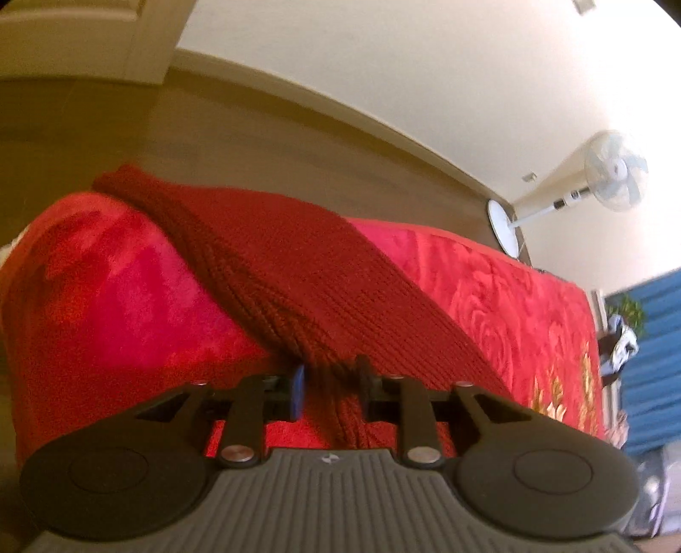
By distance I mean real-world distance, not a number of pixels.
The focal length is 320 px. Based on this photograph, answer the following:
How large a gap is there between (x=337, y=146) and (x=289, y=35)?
18.23 inches

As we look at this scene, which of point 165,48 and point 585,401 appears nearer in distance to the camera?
point 165,48

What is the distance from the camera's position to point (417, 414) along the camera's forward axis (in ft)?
0.254

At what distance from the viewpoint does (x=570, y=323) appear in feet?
2.267

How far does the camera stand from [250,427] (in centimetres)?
7.1

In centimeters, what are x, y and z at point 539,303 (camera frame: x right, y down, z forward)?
(39.0, 3.5, 50.5)

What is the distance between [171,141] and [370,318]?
801mm

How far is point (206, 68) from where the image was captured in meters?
0.771

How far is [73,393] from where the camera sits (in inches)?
4.01

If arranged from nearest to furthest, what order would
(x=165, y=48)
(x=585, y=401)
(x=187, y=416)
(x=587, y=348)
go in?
(x=187, y=416) < (x=165, y=48) < (x=585, y=401) < (x=587, y=348)

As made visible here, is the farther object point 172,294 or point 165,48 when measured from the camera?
point 165,48

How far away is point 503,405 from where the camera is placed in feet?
0.254

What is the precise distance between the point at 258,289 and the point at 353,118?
3.851 ft

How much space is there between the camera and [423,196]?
4.422 feet

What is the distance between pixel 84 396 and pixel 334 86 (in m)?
1.130

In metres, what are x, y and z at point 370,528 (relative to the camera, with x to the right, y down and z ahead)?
(0.006, 0.040, 0.041)

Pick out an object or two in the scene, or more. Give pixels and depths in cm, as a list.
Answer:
- dark red knitted sweater (273,264): 17.4 cm
- bed (532,306): 46.4 cm

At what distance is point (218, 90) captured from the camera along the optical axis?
827 mm
